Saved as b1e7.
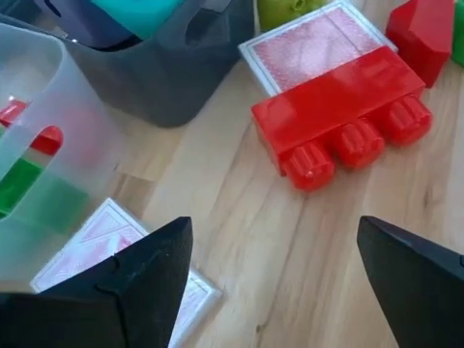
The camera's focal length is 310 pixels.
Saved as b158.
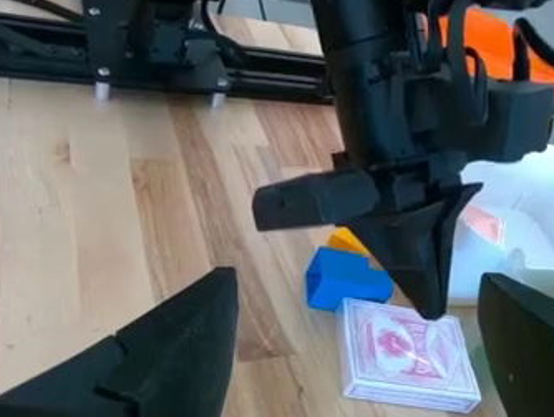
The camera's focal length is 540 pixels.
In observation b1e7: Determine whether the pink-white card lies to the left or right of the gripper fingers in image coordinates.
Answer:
right
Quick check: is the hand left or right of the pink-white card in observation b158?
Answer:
left
